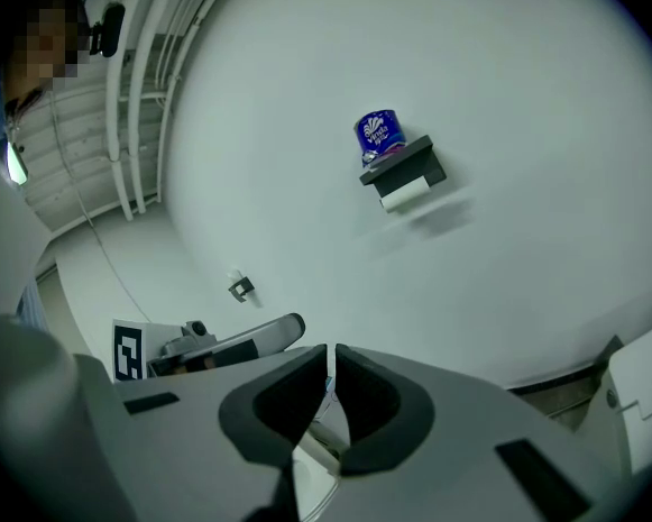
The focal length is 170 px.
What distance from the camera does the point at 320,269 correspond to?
0.67 metres

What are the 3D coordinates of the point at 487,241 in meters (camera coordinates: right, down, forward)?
(0.400, -0.048, 0.320)

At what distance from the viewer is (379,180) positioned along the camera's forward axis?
15.98 inches

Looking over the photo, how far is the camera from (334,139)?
41.6 cm

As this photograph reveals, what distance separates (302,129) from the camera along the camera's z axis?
448 millimetres

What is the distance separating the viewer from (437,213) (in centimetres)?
36.8

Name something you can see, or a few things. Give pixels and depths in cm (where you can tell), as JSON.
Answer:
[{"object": "old white roll", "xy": [412, 191], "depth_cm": 30.3}, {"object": "black wall holder", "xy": [400, 164]}, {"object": "blue wrapper", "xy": [378, 137], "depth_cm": 28.4}]

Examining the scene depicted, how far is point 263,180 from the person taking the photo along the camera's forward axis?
24.64 inches

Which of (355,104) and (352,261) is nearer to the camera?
(355,104)

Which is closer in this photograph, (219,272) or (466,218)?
(466,218)

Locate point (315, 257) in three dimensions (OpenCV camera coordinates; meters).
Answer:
(-0.039, -0.013, 0.655)

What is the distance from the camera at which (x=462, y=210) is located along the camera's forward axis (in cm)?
32.9

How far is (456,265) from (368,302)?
0.33m

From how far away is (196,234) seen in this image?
52.09 inches

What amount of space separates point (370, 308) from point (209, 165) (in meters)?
1.12

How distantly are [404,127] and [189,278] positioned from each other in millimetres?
2344

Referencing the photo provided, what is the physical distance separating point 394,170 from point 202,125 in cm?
106.9

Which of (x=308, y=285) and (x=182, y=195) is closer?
(x=308, y=285)
